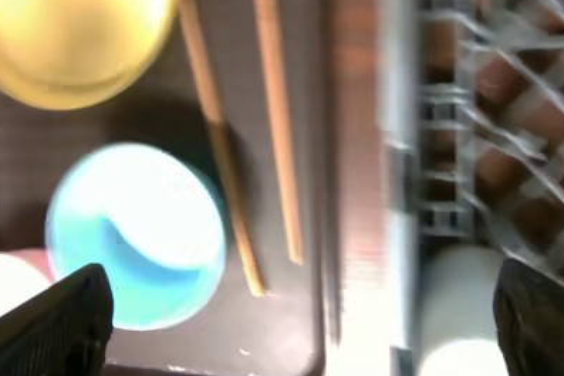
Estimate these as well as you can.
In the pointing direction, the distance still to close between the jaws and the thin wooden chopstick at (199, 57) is 0.250 meters.
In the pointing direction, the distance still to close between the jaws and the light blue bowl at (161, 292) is 0.186 meters.
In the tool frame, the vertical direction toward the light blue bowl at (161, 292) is down.
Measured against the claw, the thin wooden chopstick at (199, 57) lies left.
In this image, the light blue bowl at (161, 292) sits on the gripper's left.
